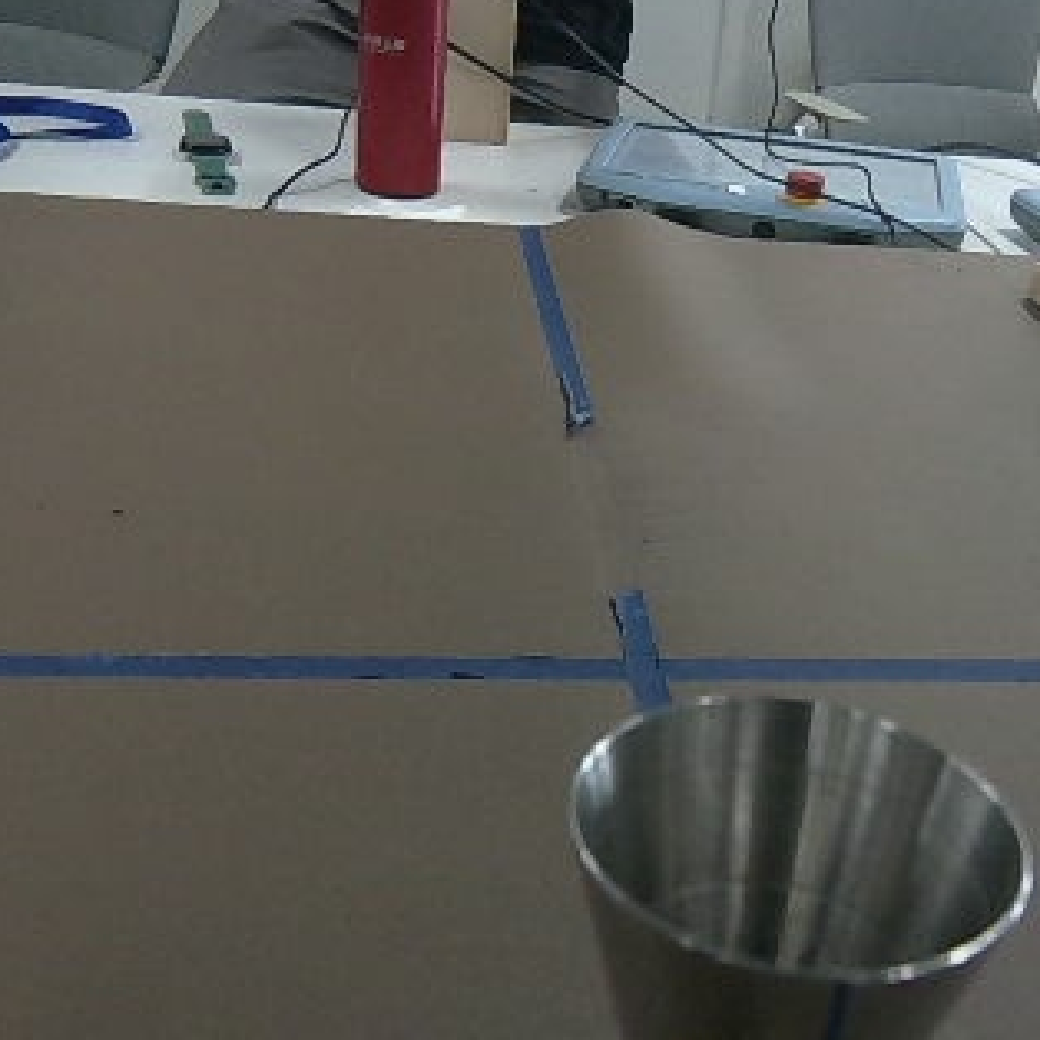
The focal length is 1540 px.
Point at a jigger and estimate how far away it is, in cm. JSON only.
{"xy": [806, 879], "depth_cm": 17.8}
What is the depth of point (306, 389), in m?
0.548
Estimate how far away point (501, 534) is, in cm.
46.2
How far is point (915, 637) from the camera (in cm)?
43.3
